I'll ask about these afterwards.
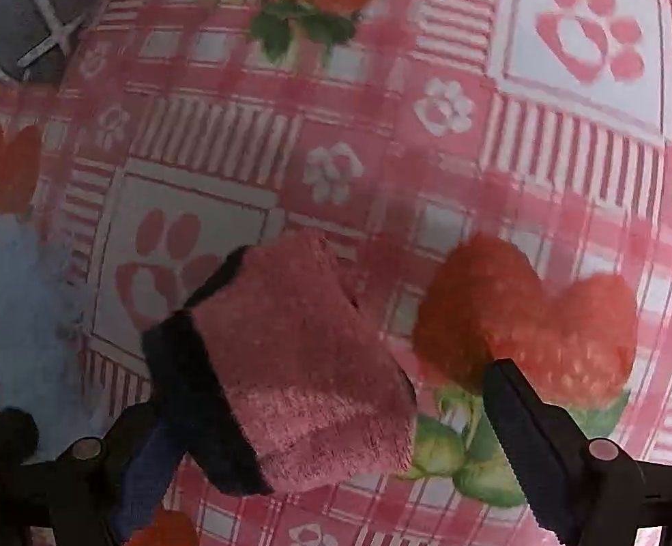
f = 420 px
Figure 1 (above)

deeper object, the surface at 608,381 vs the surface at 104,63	the surface at 104,63
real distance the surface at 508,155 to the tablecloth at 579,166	24 millimetres
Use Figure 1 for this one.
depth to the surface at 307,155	129 millimetres
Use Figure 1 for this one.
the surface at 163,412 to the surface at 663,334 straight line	153 millimetres
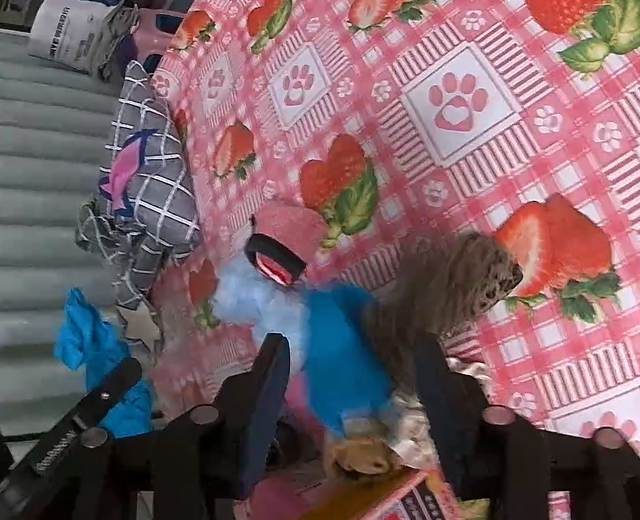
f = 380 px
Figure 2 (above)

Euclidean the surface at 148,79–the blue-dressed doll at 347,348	567 millimetres
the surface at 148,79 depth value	546 millimetres
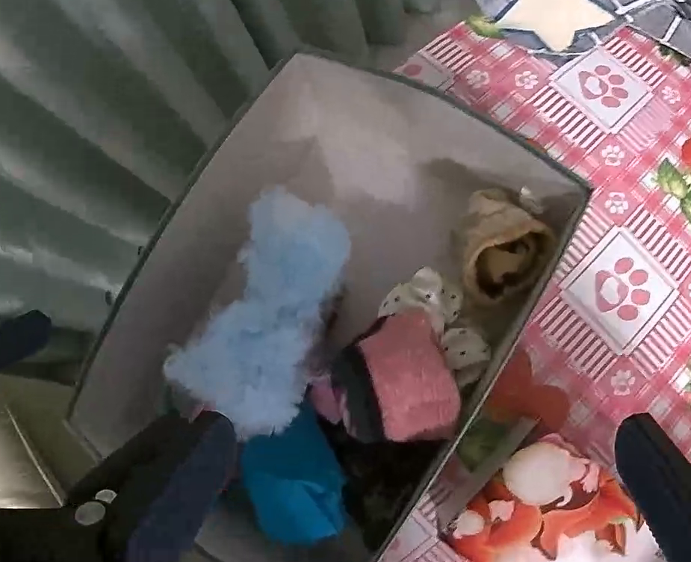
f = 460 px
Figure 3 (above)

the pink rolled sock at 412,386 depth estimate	214 millimetres
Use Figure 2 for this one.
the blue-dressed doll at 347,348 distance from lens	242 millimetres
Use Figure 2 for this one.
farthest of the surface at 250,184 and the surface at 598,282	the surface at 250,184
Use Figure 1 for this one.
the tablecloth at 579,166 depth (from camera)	113 millimetres
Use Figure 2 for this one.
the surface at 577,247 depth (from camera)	185 millimetres
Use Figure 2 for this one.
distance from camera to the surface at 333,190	315 millimetres
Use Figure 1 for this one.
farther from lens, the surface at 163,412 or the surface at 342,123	the surface at 342,123
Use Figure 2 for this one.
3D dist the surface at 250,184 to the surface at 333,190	121 millimetres
